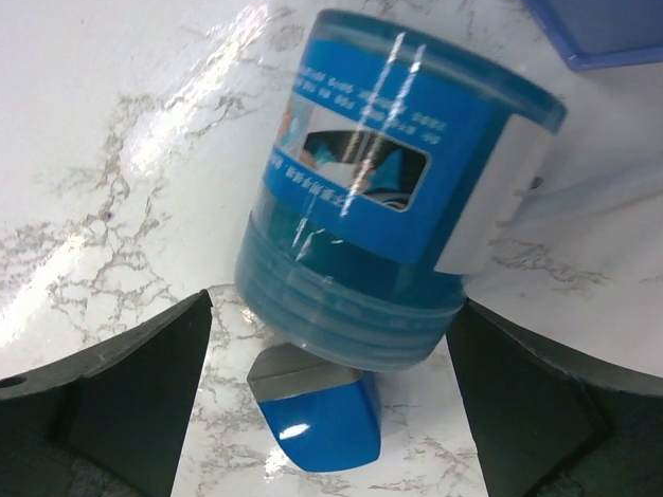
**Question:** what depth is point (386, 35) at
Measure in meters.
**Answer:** Somewhere near 0.079 meters.

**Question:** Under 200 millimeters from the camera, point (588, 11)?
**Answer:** Yes

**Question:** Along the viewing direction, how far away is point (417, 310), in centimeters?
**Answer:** Around 9.5 centimeters.

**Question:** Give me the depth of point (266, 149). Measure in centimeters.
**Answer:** About 14.7 centimeters.

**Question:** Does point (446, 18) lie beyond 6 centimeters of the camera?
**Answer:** Yes

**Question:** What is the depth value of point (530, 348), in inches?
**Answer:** The camera is 3.7 inches from point (530, 348).

